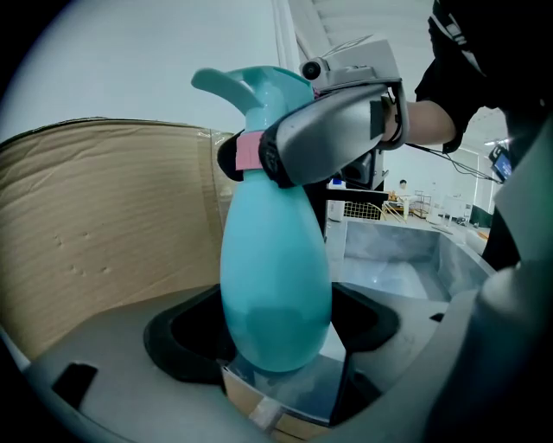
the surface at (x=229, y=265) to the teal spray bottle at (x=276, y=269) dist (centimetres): 3.0
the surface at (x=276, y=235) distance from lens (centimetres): 6.4
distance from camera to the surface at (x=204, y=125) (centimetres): 14.0
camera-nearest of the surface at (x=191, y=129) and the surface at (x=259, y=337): surface at (x=259, y=337)
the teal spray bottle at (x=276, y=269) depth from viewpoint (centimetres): 6.3
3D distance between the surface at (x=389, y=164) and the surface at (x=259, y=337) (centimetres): 242.9
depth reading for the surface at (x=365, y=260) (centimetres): 40.8
